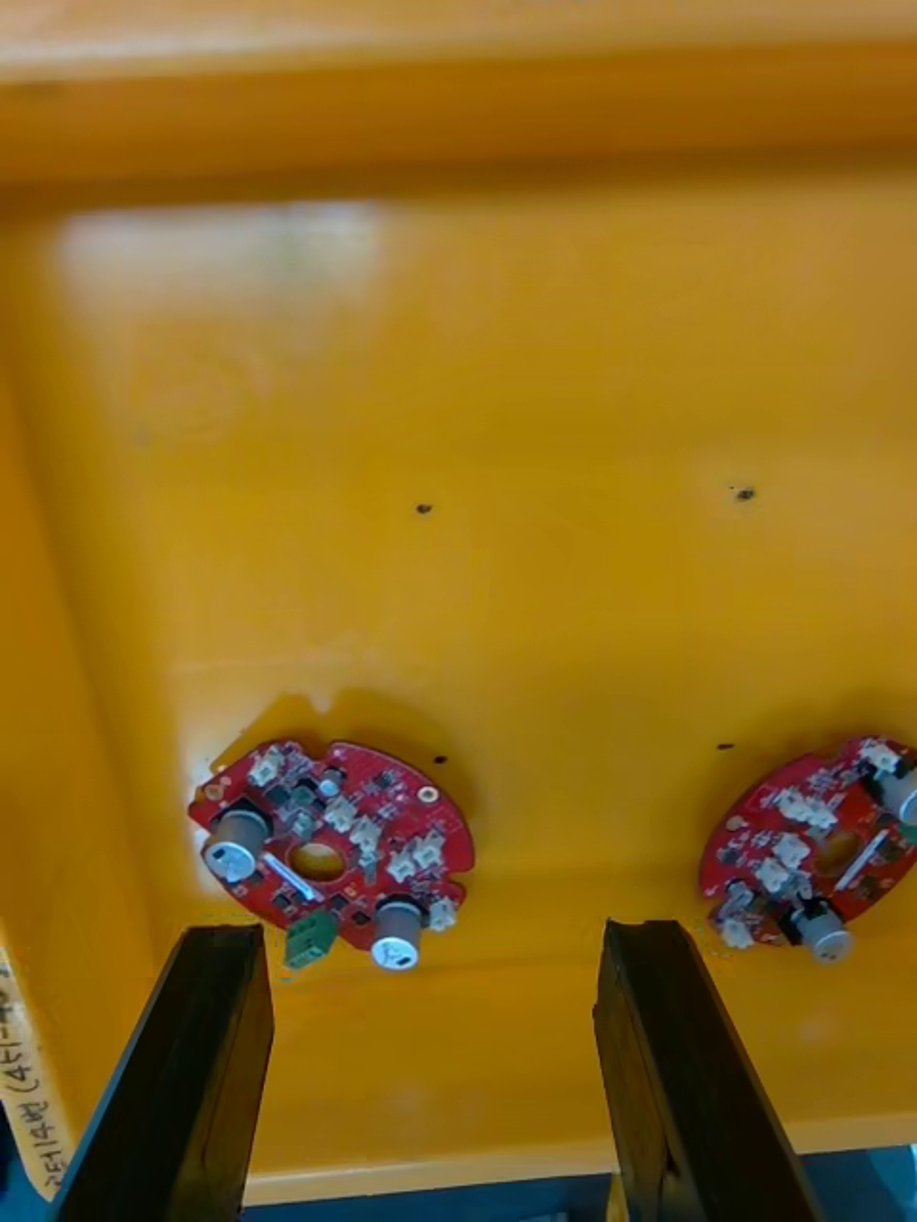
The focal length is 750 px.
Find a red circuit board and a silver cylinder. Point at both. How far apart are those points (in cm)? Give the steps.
Red circuit board: at (402, 808), depth ≈ 23.8 cm
Silver cylinder: at (237, 842), depth ≈ 23.0 cm
Offset across the image ≈ 5.1 cm
Depth offset = 23.8 − 23.0 = 0.8 cm
Total distance = √(offset across the image² + depth offset²) = √(5.1² + 0.8²) = 5.2 cm
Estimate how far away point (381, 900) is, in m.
0.256
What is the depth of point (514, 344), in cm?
20.1
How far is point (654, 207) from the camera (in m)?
0.190
